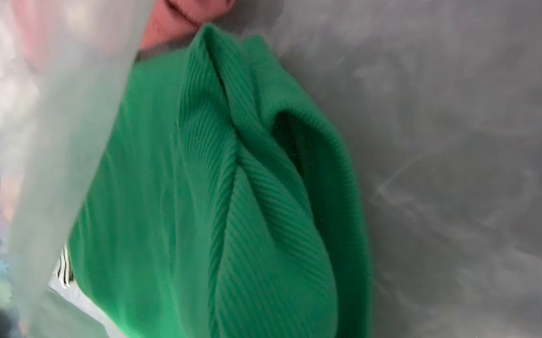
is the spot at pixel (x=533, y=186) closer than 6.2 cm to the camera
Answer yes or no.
No
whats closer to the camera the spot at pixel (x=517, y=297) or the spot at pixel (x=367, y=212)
Closer: the spot at pixel (x=517, y=297)
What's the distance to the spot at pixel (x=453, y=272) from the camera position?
11.4 cm, roughly.
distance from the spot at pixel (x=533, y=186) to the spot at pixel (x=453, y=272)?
roughly 3.1 cm
